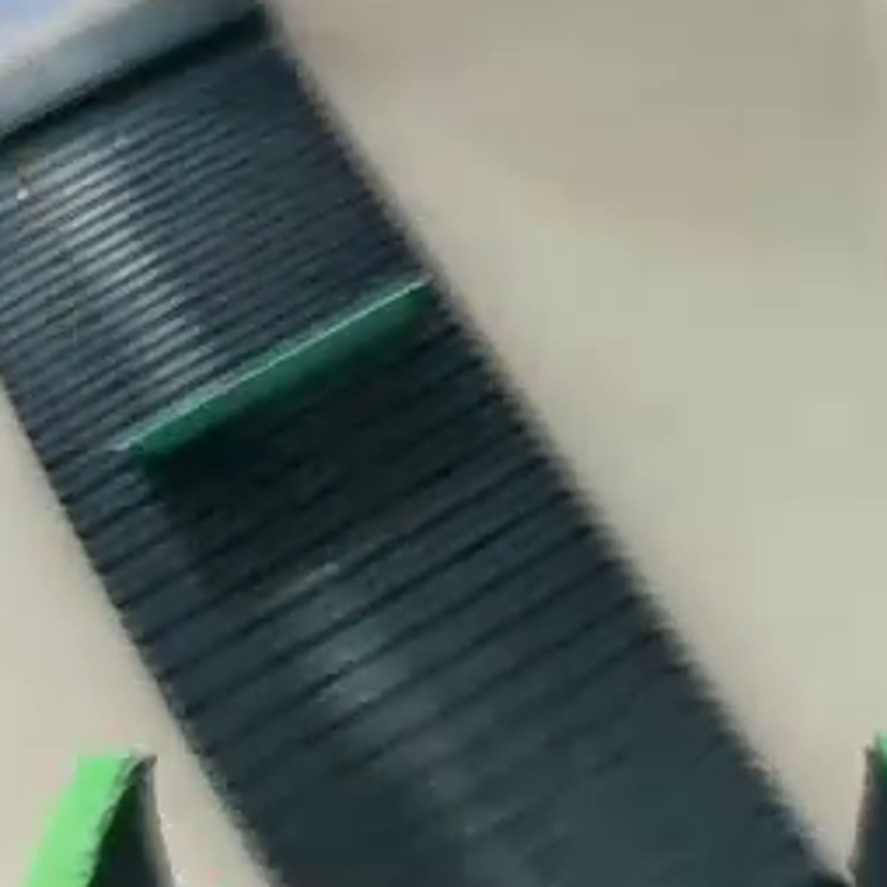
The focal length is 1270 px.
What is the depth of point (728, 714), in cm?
45.6
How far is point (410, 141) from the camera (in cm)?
54.7
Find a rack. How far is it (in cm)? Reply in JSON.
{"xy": [364, 602], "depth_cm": 46.2}
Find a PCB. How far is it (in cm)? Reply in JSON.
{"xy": [277, 371], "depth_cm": 46.2}
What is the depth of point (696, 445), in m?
0.513
